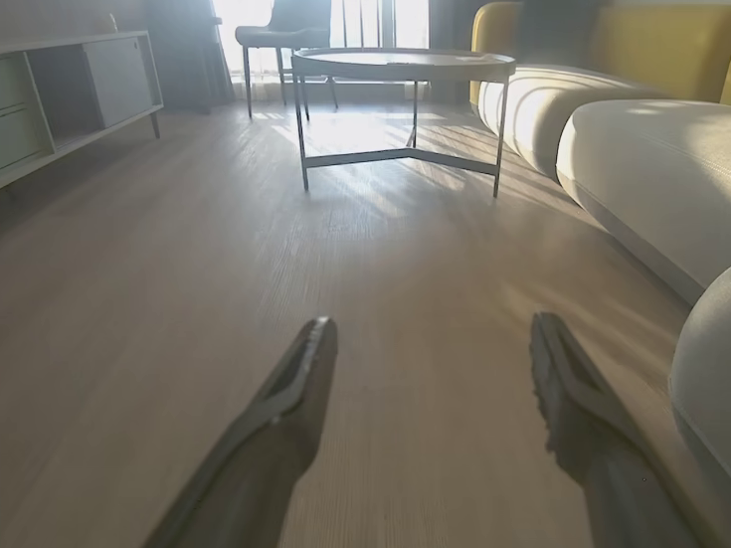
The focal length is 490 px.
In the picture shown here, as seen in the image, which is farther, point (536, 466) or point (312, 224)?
point (312, 224)

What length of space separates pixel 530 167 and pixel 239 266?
1.37m

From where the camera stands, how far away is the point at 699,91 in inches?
66.39

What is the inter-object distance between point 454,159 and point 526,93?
594mm

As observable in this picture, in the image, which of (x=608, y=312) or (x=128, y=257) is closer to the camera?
(x=608, y=312)

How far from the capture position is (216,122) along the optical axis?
10.136 ft

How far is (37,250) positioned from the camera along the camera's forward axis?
153.7 centimetres

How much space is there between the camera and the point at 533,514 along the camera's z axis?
0.64m

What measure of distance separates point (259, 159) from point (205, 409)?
163.4 cm

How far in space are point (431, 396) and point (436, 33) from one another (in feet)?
11.80

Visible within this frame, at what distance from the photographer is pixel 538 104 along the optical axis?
1.93 meters

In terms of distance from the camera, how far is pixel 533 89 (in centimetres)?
202.9

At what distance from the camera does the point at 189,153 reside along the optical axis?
2449mm

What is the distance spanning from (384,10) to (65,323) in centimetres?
346.7

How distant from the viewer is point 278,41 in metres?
3.14

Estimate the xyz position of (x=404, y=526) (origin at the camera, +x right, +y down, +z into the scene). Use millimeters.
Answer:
(52, 337, 648)

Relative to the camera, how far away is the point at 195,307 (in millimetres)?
1199

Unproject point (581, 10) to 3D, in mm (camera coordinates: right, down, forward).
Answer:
(1262, -1566, 2656)

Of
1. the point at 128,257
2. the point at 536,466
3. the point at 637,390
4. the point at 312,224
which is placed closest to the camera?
the point at 536,466

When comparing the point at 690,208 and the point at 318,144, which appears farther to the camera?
the point at 318,144

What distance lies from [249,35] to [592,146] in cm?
242.1

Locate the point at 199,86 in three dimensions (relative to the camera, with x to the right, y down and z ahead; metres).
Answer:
(-1.138, -1.311, 3.549)

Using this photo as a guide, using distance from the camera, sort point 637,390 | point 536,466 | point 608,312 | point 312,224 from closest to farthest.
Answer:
1. point 536,466
2. point 637,390
3. point 608,312
4. point 312,224
